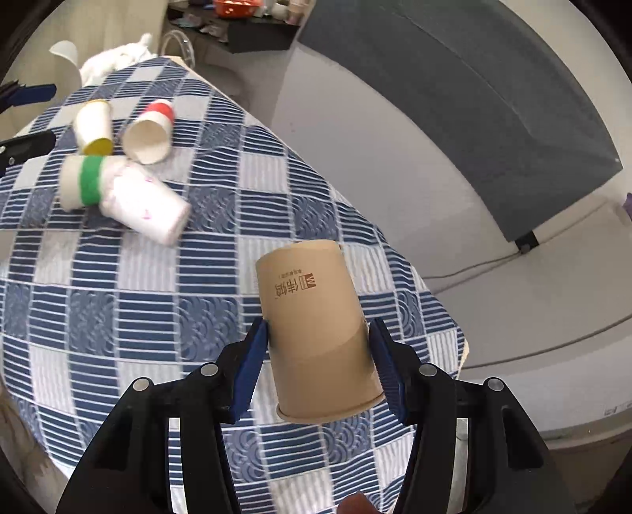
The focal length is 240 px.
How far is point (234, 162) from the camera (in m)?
0.32
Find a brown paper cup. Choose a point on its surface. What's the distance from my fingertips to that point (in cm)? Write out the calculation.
Where the fingertips would meet: at (316, 329), depth ~ 12.9 cm
Brown paper cup: at (323, 368), depth ~ 10.2 cm
Ahead = object depth - fingertip depth = 10.2 - 12.9 = -2.7 cm
Right of the fingertips ~ 0.3 cm
Down from the fingertips ~ 1.1 cm
Total distance = sqrt(ahead**2 + right**2 + down**2) = sqrt((-2.7)**2 + 0.3**2 + 1.1**2) = 2.9 cm
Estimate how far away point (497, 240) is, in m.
0.72
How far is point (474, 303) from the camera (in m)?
0.76
